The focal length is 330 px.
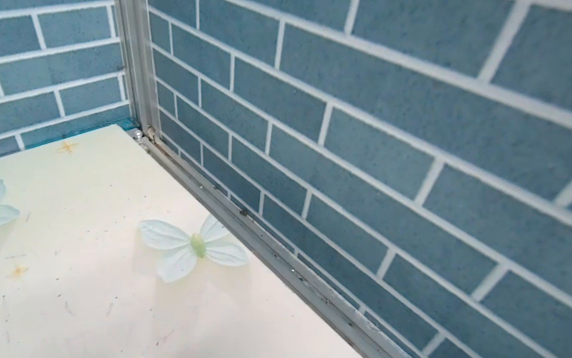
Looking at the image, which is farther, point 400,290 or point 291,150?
point 291,150

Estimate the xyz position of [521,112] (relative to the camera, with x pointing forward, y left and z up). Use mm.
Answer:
(218, -127, 31)

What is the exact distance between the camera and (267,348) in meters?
0.24

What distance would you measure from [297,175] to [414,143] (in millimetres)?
118

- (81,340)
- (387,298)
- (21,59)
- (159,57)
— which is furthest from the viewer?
(159,57)

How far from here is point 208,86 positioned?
0.41m

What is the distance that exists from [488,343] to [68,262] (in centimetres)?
35.1

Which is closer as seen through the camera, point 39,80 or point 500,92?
point 500,92

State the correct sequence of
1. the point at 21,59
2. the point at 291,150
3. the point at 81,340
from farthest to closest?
1. the point at 21,59
2. the point at 291,150
3. the point at 81,340

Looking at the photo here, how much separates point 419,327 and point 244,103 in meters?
0.26

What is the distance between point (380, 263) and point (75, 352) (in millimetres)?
261

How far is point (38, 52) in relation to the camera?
38.6cm

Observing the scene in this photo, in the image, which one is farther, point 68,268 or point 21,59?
point 21,59

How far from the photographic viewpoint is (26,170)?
0.35m

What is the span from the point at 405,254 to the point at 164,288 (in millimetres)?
204

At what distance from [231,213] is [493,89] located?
0.938 feet

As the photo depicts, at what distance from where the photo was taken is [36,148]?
38.8 centimetres

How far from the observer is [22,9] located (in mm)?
361

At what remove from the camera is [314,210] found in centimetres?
34.3

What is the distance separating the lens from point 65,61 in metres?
0.41

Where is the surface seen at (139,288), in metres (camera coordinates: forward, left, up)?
(0.261, 0.128, -0.089)

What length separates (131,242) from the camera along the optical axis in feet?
0.98

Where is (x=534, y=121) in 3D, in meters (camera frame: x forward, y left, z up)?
(0.215, -0.132, 0.026)
